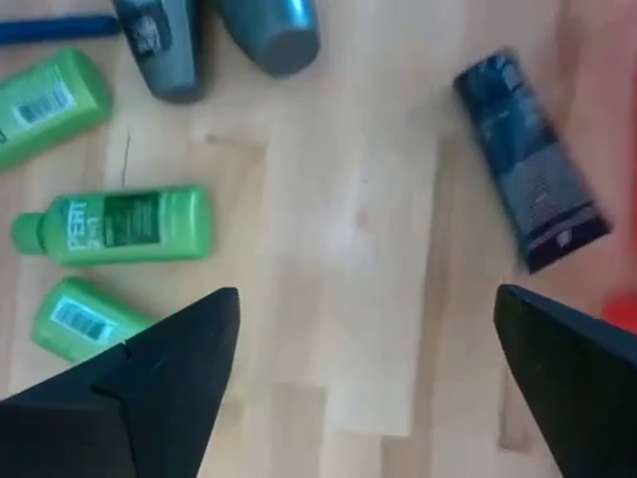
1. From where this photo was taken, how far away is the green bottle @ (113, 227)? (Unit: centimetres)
20.9 centimetres or so.
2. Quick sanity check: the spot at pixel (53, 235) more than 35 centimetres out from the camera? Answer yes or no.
no
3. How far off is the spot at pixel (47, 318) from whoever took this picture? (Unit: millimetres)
212 millimetres from the camera.
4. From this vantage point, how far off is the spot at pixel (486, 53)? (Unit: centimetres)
Estimated at 21.3 centimetres.
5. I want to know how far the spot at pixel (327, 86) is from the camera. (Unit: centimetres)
It's 22.3 centimetres away.
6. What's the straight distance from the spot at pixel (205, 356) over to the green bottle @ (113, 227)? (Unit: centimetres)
Approximately 14.8 centimetres.
